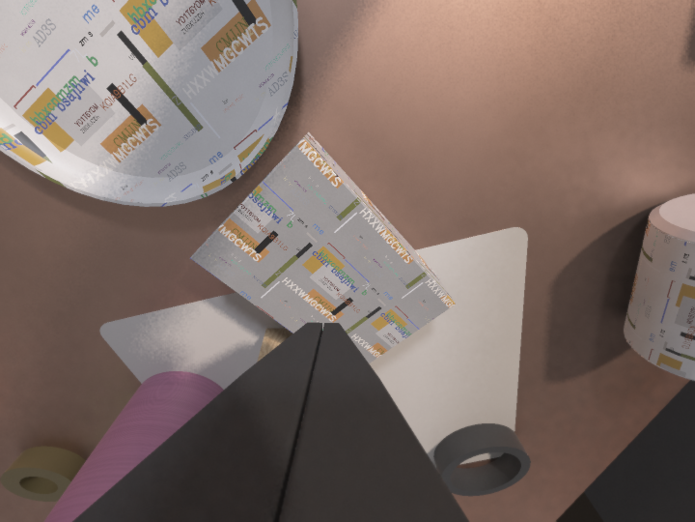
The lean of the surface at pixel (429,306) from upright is 90°.
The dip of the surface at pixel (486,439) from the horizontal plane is 90°.
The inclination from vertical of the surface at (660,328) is 12°.
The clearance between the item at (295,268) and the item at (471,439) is 18.1 cm.
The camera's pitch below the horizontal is 62°.
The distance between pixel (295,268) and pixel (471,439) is 27.3 cm.
